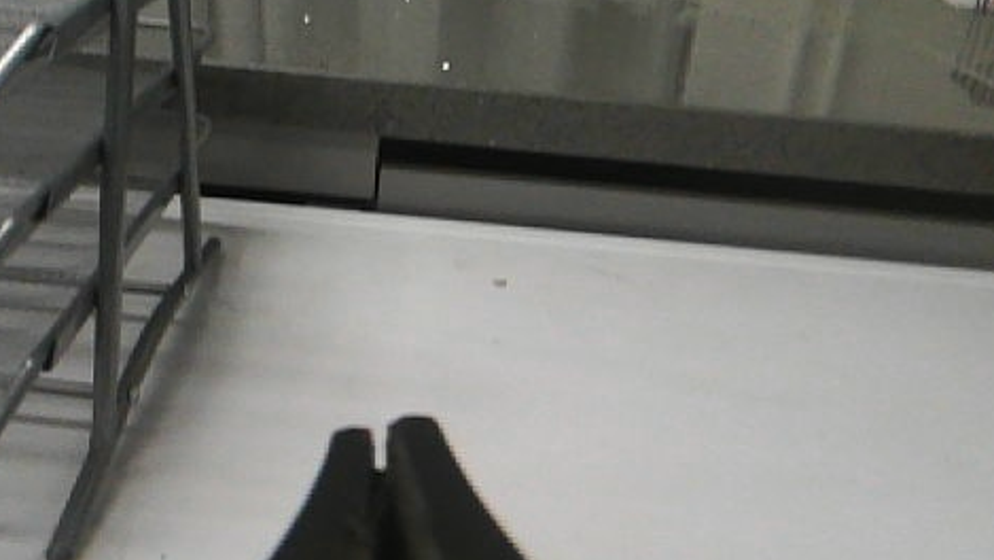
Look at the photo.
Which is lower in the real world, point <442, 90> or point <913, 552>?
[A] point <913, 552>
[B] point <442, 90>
[A]

